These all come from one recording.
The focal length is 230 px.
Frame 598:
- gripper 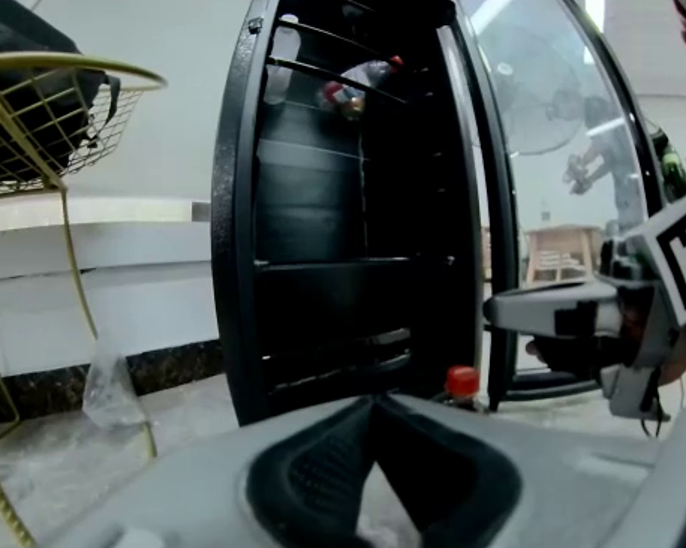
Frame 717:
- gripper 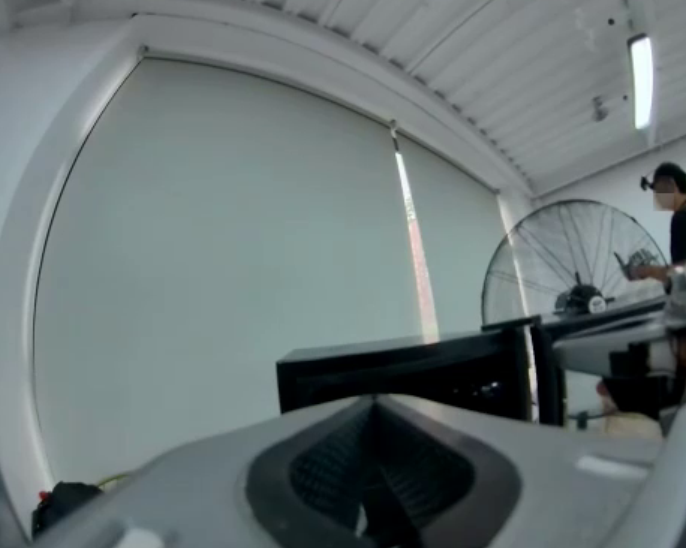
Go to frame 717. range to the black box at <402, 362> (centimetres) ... 26
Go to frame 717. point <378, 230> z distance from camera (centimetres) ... 123
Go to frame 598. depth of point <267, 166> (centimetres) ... 50
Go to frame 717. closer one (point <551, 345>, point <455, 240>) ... point <551, 345>
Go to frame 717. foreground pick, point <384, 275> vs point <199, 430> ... point <199, 430>
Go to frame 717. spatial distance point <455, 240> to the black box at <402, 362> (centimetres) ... 162
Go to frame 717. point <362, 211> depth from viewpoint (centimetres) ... 121
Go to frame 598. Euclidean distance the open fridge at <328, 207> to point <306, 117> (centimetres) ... 25
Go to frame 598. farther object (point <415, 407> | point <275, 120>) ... point <275, 120>
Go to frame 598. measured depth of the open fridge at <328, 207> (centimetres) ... 56
